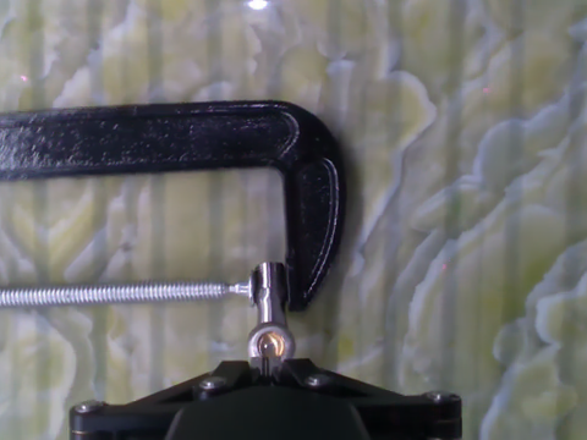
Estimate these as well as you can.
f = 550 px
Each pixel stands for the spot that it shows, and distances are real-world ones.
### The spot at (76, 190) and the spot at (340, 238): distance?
Around 18.1cm.

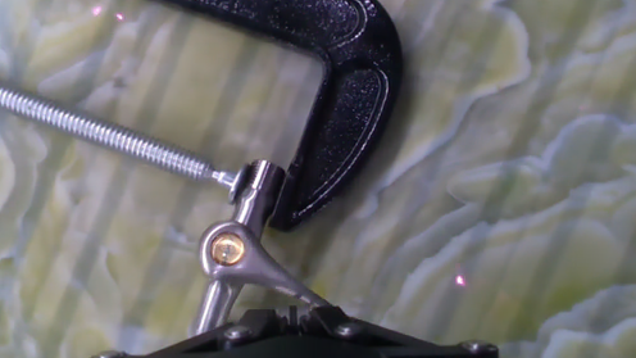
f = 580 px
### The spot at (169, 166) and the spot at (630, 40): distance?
Around 25.5cm.

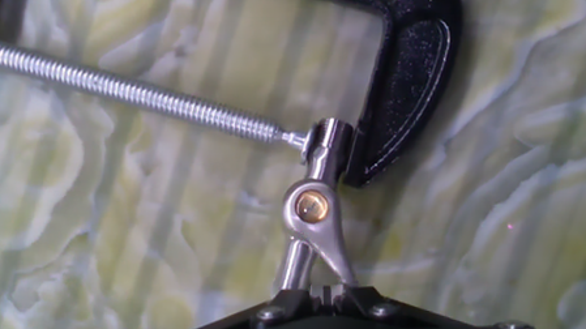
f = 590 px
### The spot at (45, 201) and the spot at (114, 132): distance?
Around 5.9cm.

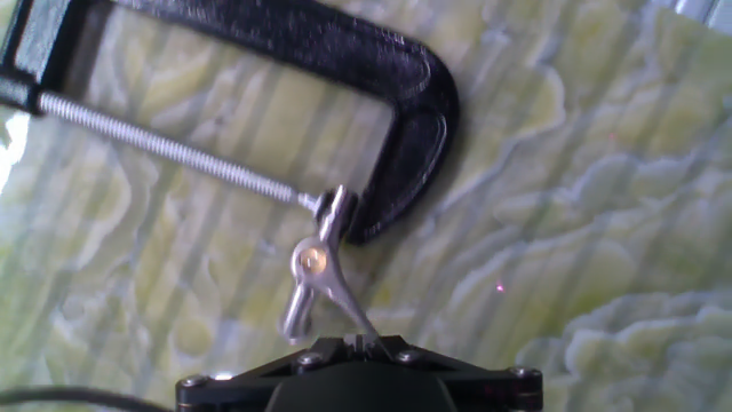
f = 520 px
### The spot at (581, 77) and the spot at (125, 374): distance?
Around 37.1cm.

